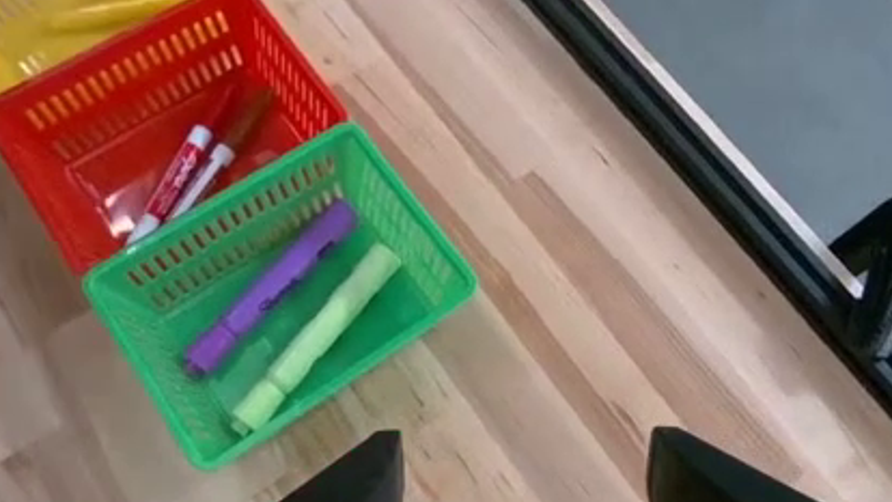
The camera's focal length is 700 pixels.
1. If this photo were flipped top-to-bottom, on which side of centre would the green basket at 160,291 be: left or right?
left
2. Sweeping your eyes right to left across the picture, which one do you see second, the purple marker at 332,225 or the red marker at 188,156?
the red marker
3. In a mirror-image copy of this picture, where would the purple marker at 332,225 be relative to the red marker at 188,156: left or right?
left
